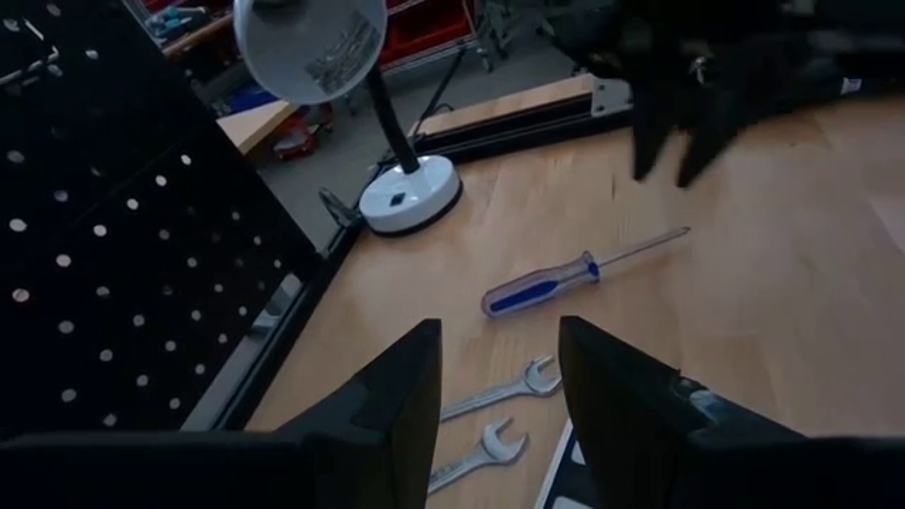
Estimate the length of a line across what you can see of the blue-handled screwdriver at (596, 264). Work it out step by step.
Real size ≈ 17.6 cm
Opposite edges: (483, 307), (689, 230)
Size in pixels = √((689 - 483)² + (307 - 230)²) = 220 px
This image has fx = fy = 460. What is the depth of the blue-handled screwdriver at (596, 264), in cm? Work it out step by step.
Depth = focal length · real size / size in pixels = 460 · 17.6 / 220 = 36.8 cm
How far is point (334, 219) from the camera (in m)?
0.57
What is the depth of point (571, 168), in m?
0.49
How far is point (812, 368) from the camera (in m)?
0.25
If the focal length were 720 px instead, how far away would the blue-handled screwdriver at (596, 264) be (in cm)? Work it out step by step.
Depth = focal length · real size / size in pixels = 720 · 17.6 / 220 = 57.6 cm
